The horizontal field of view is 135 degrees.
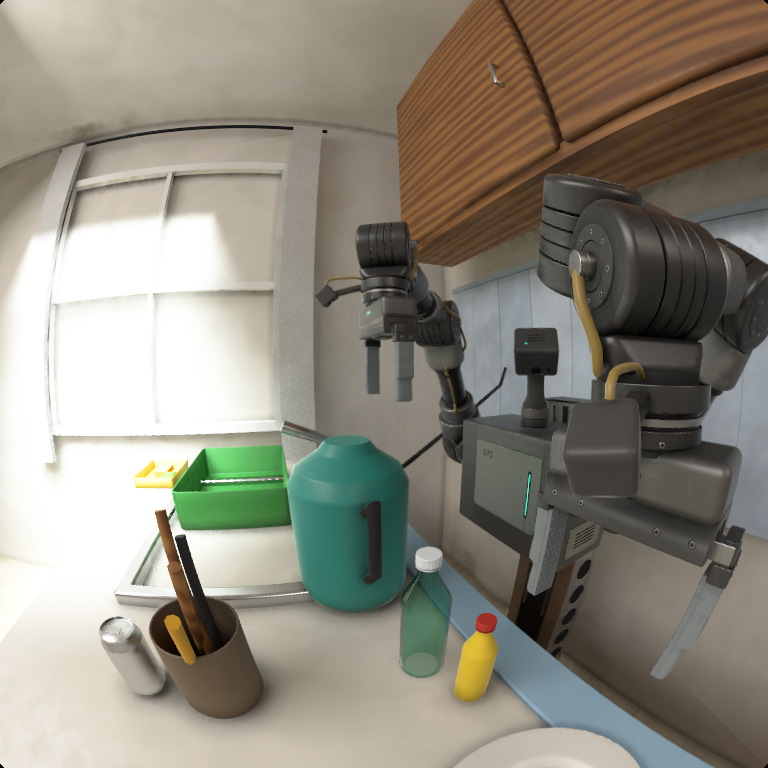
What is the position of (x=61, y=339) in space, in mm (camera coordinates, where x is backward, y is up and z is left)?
(-1227, 261, 1893)

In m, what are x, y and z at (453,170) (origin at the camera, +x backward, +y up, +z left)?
(-0.992, 0.778, -0.253)

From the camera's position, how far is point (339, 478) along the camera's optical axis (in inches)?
18.77

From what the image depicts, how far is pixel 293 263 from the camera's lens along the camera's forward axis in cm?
158.7

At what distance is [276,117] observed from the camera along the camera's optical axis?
1.55 m

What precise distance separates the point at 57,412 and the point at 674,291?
236.9 cm

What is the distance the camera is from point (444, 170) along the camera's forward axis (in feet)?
3.44

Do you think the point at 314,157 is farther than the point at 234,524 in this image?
Yes

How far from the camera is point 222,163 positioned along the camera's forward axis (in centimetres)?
144.1

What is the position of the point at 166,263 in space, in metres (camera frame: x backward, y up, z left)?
(-1.452, 0.674, 1.217)

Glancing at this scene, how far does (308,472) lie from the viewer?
0.50m

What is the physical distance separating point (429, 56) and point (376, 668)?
228.5 cm

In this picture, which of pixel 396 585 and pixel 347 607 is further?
pixel 396 585

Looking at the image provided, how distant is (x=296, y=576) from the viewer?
0.59 metres

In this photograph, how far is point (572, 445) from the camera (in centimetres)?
8.3

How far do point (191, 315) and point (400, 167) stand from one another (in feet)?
4.46

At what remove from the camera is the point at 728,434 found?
0.52m

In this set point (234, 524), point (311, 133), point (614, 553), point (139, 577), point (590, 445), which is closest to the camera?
point (590, 445)

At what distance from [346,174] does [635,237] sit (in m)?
2.14

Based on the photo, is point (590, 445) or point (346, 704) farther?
point (346, 704)

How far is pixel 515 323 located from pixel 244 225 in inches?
60.94

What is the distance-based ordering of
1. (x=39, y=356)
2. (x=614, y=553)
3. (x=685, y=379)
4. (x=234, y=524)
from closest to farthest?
(x=685, y=379) < (x=234, y=524) < (x=614, y=553) < (x=39, y=356)

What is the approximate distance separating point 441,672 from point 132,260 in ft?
7.06
